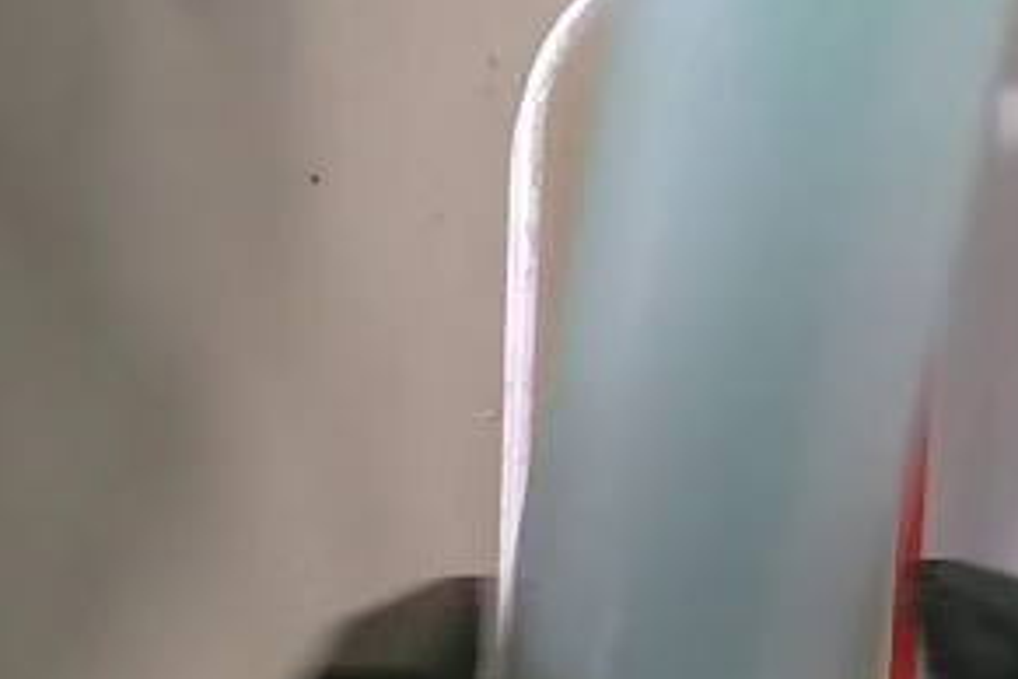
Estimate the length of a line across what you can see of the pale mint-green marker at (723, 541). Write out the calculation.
Actual size ~ 2.5 cm
Endpoints: (527, 505), (888, 572)
Apparent size = sqrt((888 - 527)**2 + (572 - 505)**2) = 367 px
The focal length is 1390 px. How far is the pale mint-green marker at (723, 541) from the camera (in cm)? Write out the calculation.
Distance = focal length * actual size / apparent size = 1390 * 2.5 / 367 = 9.5 cm
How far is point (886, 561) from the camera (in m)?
0.094
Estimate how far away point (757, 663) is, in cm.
9.2
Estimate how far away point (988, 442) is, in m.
0.144
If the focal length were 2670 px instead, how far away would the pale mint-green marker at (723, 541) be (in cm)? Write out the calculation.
Distance = focal length * actual size / apparent size = 2670 * 2.5 / 367 = 18.2 cm
